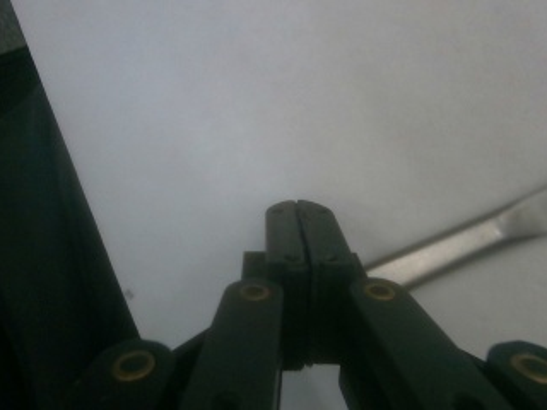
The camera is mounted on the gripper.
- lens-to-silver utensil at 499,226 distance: 10.4 centimeters
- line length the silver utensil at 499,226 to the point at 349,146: 4.8 centimeters
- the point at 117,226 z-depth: 11.8 centimeters
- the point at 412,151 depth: 11.5 centimeters
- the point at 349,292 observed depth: 6.9 centimeters
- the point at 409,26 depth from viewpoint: 12.3 centimeters
